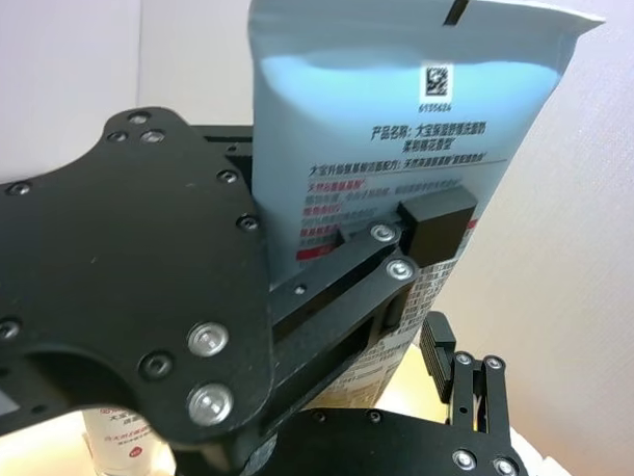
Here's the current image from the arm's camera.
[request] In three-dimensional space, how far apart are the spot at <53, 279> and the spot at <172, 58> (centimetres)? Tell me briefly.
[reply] Roughly 55.9 centimetres in a straight line.
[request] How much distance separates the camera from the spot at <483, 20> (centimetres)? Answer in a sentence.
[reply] The depth is 7.8 centimetres.
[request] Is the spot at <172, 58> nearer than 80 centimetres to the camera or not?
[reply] Yes
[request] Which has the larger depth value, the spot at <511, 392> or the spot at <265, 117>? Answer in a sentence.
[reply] The more distant is the spot at <511, 392>.
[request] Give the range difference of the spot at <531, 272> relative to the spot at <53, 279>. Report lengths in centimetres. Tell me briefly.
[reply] Roughly 25.0 centimetres farther from the camera.
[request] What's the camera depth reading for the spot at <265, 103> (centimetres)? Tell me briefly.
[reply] 7.6 centimetres or so.
